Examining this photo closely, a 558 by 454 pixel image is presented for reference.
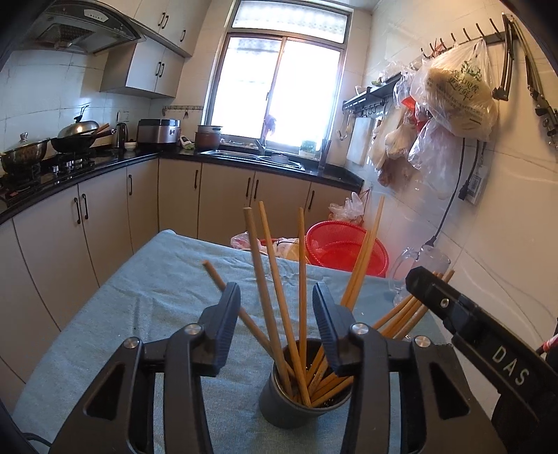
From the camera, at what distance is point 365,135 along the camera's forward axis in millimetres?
1297

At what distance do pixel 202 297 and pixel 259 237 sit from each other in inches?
46.39

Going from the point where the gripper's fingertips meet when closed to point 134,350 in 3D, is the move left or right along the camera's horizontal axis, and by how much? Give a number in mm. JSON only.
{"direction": "left", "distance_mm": 54}

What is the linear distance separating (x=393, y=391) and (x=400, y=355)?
285mm

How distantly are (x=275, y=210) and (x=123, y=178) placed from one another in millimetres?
993

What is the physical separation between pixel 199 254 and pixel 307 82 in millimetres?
1836

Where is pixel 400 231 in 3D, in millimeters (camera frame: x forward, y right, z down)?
(794, 517, -7)

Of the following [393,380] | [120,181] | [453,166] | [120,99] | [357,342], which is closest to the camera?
[357,342]

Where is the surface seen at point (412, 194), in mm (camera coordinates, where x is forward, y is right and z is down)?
(741, 550, -157)

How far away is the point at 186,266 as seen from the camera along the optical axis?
1.338 feet

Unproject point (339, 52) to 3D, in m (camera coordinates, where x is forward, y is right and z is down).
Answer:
(1.405, 0.576, -1.667)

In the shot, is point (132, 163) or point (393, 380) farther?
point (132, 163)

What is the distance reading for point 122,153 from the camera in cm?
110.5

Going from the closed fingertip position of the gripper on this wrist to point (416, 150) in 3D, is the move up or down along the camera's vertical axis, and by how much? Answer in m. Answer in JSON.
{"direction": "up", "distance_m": 0.289}

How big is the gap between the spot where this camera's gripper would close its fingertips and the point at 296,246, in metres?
0.684

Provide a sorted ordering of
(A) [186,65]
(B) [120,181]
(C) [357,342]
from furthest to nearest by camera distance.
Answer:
1. (A) [186,65]
2. (B) [120,181]
3. (C) [357,342]

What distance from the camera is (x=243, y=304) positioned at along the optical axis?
0.354 m

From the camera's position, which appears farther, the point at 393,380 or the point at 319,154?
the point at 319,154

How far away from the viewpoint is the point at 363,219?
1.203m

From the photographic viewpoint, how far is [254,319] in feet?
1.080

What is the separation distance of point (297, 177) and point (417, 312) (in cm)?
126.0

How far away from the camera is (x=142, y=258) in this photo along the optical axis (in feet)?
1.273

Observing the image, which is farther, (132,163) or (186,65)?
(186,65)

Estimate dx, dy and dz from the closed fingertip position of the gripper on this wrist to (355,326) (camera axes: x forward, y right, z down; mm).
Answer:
(-54, 32, 3)

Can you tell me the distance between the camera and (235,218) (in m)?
1.469

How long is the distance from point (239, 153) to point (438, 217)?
58.12 inches

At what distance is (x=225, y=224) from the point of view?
149.5 centimetres
